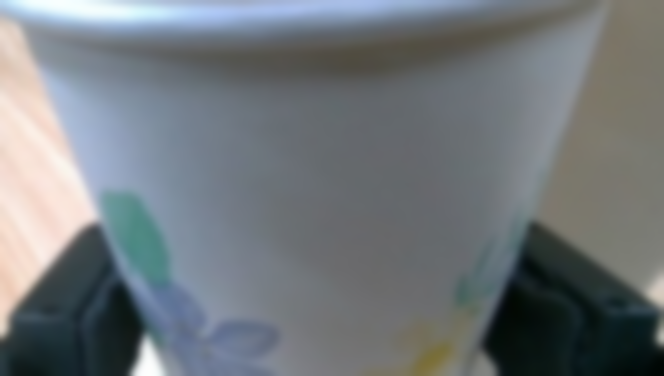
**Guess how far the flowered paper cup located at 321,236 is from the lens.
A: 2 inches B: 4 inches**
A

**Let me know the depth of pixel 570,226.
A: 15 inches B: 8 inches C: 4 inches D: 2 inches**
C

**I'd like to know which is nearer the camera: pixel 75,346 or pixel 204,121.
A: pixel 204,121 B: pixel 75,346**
A

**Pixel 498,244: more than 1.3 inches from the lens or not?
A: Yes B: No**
A

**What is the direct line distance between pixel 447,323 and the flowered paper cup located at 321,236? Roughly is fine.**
1 inch

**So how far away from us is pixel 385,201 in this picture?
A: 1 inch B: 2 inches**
B

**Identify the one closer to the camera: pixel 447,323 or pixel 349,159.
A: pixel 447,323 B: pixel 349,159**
B

